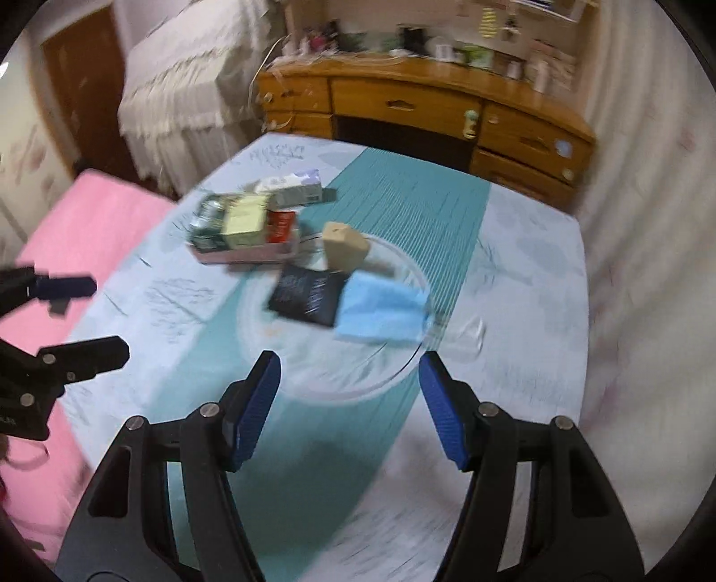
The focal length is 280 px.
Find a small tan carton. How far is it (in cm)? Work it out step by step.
Location: (345, 246)
Edge pixels: (323, 245), (369, 250)
Size in the image = √((369 − 323)² + (250 − 245)²) = 46 px
Physical size ≈ 5.3 cm
Depth = focal length × physical size ÷ size in the image = 280 × 5.3 ÷ 46 = 32.3 cm
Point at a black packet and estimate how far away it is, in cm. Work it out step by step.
Location: (309, 293)
Edge pixels: (301, 322), (313, 269)
Size in the image = √((313 − 301)² + (322 − 269)²) = 54 px
Physical size ≈ 6.4 cm
Depth = focal length × physical size ÷ size in the image = 280 × 6.4 ÷ 54 = 33.2 cm
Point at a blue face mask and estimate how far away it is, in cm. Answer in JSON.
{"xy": [381, 309], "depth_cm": 29.5}
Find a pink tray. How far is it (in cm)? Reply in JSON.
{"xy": [248, 256], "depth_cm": 34.6}
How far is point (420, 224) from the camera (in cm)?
38.8
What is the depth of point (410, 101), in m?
0.811
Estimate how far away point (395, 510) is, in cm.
19.0
